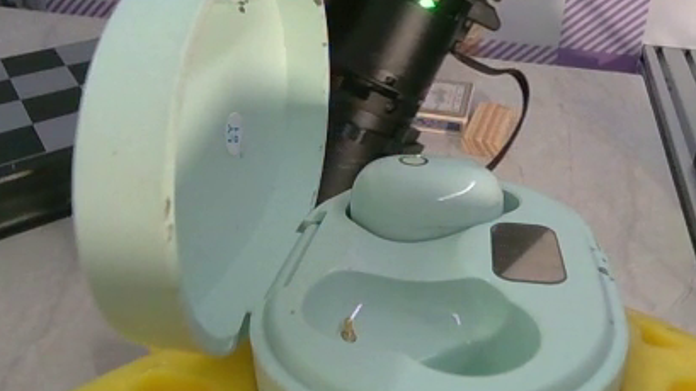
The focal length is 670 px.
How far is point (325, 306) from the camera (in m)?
0.07
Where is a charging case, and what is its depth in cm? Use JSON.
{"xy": [450, 330], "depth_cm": 6.7}
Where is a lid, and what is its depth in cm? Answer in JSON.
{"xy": [206, 87], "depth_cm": 7.3}
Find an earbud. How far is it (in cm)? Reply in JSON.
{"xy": [407, 198], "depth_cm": 8.3}
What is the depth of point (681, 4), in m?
0.70
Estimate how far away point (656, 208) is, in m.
0.48
